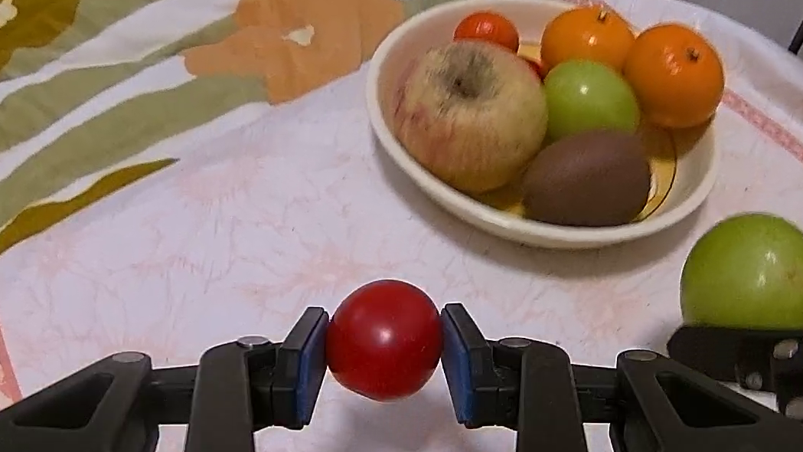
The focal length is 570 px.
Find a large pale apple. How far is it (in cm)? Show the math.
Position in the image: (474, 119)
Opposite edges: (417, 57), (526, 167)
Size in the image = √((526 − 417)² + (167 − 57)²) = 155 px
True size ≈ 7.2 cm
Distance = focal length × true size / size in the image = 570 × 7.2 / 155 = 26.5 cm
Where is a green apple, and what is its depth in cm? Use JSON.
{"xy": [590, 100], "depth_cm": 27.1}
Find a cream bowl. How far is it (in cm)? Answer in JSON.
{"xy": [381, 126], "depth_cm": 28.1}
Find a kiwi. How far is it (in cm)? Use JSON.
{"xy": [589, 178], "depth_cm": 24.4}
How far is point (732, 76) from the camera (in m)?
0.377
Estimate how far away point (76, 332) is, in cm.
23.8
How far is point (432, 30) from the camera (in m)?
0.351
